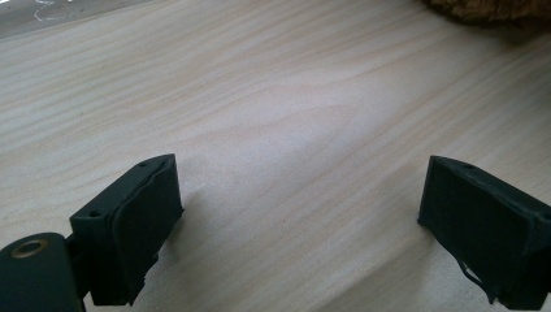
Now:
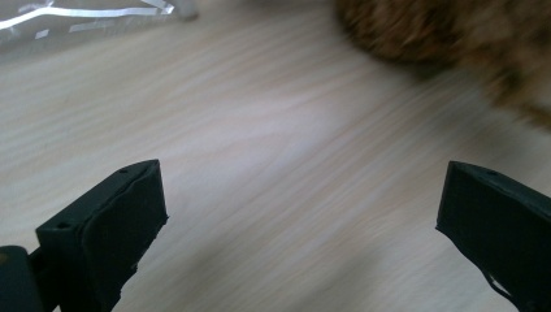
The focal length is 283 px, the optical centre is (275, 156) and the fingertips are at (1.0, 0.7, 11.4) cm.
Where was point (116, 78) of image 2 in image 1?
[156, 43]
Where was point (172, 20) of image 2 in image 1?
out of view
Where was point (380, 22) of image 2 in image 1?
out of view
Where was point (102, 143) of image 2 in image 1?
[141, 112]
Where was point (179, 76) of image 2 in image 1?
[227, 40]
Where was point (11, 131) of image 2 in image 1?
[46, 98]
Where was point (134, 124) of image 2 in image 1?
[176, 92]
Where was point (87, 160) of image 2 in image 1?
[126, 130]
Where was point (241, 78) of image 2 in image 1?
[296, 43]
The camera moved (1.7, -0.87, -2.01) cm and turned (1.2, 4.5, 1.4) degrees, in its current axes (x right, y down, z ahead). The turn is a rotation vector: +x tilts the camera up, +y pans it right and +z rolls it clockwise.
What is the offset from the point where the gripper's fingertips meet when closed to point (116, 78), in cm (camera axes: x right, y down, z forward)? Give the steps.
Match in image 1: (156, 43)
Lens distortion: small
Without the rotation = (156, 43) rotated by (-1.2, -4.5, -1.4) degrees = (127, 49)
Shift in y = 49 − 78 = -29 px
Pixels from centre = 49 − 156 = -107 px
Depth = (focal length × move down − pixels from centre × move ahead) / shift = (283 × (-0.87) − (-107) × (-2.01)) / (-29) = (-246.21 − 215.07) / (-29) = -461.28 / (-29) = 15.9 cm
Right of the camera = (x − centre x) × depth / focal length = (116 − 275) × 15.9 / 283 = -8.9 cm
Down from the camera = (y − centre y) × depth / focal length = (78 − 156) × 15.9 / 283 = -4.4 cm
Offset = (right, down, depth) − fingertips = (-8.9, -4.4, 15.9) − (1.0, 0.7, 11.4) = (-9.9, -5.1, 4.5) cm
Between the fingers? no
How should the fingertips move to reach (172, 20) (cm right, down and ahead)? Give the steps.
Match in image 1: out of view, so can't triangulate
Depth ≈ 18.0 cm
Right of the camera = (x − centre x) × depth / focal length = (172 − 275) × 18.0 / 283 = -6.6 cm
Down from the camera = (y − centre y) × depth / focal length = (20 − 156) × 18.0 / 283 = -8.7 cm
Offset = (right, down, depth) − fingertips = (-6.6, -8.7, 18.0) − (1.0, 0.7, 11.4) = (-7.6, -9.4, 6.6) cm
Between the fingers? no
